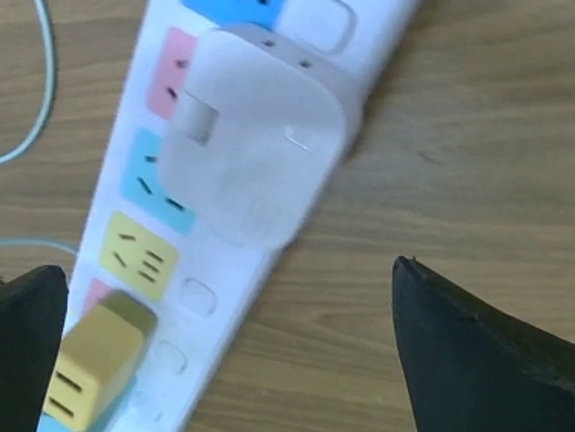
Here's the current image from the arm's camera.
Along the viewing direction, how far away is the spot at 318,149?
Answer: Around 17.9 centimeters
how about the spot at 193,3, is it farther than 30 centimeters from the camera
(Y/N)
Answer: N
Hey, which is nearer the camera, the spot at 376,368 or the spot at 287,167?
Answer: The spot at 287,167
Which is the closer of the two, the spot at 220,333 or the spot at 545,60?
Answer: The spot at 545,60
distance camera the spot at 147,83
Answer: Around 21.2 centimeters
